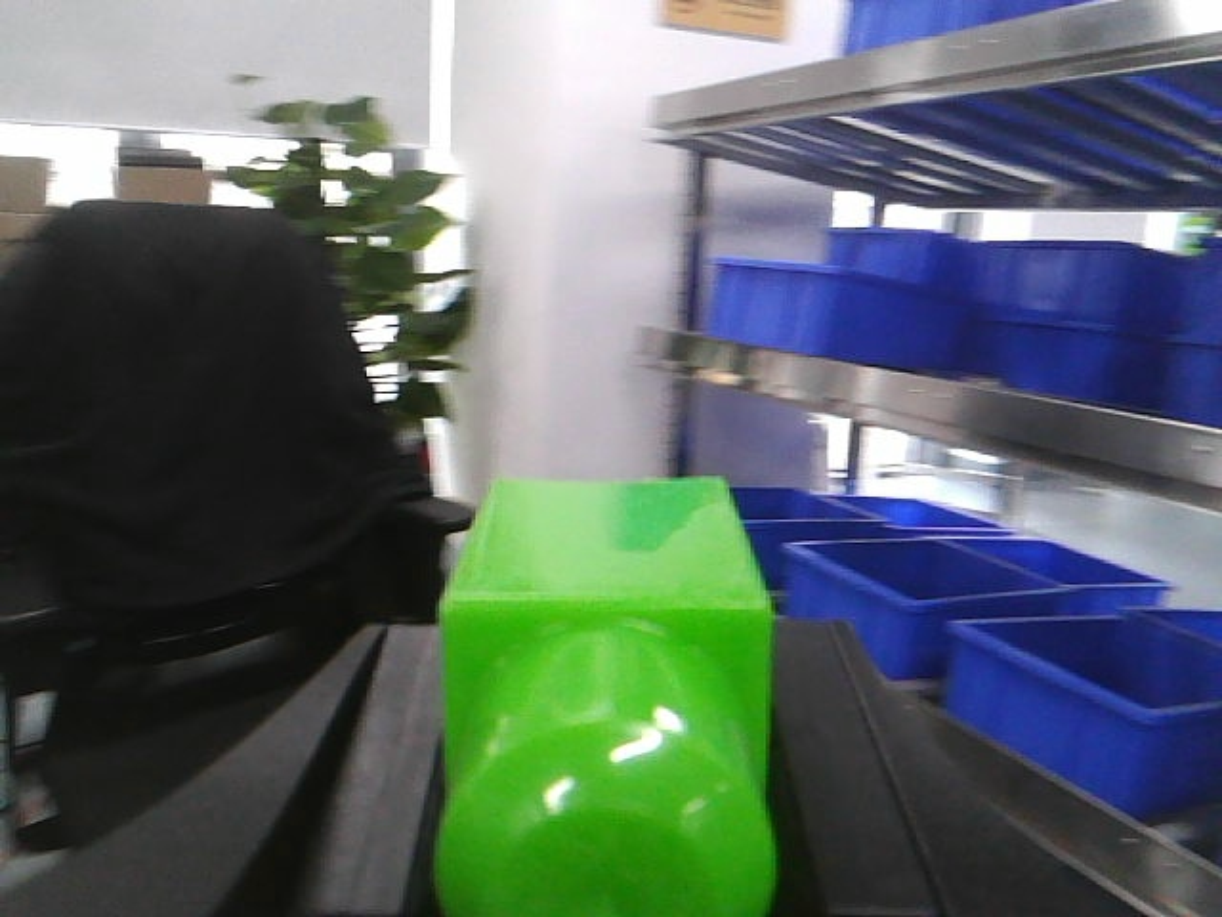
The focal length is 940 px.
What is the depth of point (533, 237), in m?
2.480
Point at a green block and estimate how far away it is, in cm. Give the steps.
Position in the image: (608, 612)
Edges: (445, 697), (768, 697)
Size in pixels = 768 - 445 = 323 px
Physical size ~ 2.9 cm
Distance = focal length * physical size / size in pixels = 940 * 2.9 / 323 = 8.4 cm
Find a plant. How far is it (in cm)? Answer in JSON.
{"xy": [375, 224], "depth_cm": 230.4}
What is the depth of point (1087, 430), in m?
1.344
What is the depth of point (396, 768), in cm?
9.0
